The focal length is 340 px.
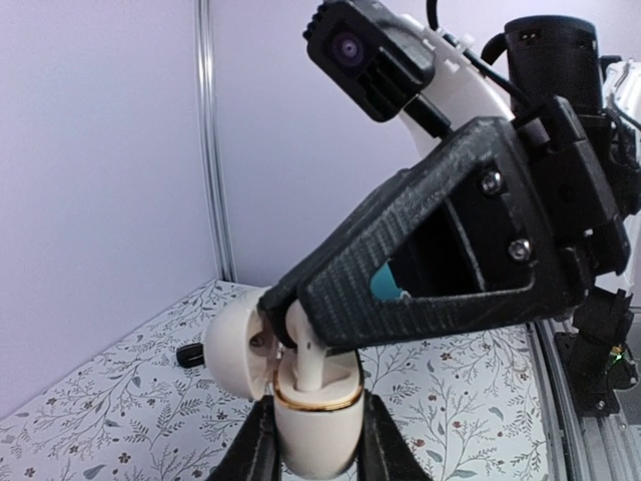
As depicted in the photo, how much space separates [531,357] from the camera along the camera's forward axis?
44.7 centimetres

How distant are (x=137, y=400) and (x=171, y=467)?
0.143 meters

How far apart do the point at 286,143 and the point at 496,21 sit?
0.486m

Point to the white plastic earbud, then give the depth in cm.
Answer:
(303,366), 7.2 cm

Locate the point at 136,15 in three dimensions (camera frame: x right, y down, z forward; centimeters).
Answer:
(-35.6, -43.4, 51.1)

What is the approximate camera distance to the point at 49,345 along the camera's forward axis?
0.422 m

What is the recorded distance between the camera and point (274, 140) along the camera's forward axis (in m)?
0.711

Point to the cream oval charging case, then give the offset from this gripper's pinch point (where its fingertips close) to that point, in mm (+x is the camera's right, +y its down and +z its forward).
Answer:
[315,421], offset (-1, -12, -28)

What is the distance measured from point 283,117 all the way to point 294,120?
2.7cm

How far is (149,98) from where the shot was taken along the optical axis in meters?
0.591

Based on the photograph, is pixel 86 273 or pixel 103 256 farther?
pixel 103 256

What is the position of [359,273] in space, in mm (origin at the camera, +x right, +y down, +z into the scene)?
(9, 8, 72)

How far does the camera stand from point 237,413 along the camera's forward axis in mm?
401

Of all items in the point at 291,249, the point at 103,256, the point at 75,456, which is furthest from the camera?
the point at 291,249

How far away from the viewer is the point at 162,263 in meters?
0.671

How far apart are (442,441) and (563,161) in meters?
0.367

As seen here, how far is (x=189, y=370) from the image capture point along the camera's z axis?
48.6 cm

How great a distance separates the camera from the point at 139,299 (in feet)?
2.010

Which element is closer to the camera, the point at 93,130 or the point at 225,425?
the point at 225,425
